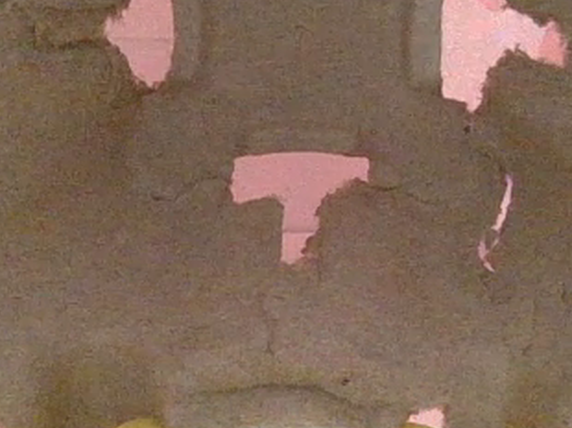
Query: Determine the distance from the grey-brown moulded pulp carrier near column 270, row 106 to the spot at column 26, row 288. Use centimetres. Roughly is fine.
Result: 4
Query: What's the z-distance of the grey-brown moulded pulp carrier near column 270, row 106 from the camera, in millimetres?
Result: 93
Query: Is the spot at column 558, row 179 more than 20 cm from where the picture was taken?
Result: no
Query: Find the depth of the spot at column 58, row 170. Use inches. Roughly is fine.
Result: 3
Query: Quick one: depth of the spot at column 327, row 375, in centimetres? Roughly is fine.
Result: 9
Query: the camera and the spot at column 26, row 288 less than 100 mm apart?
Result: yes
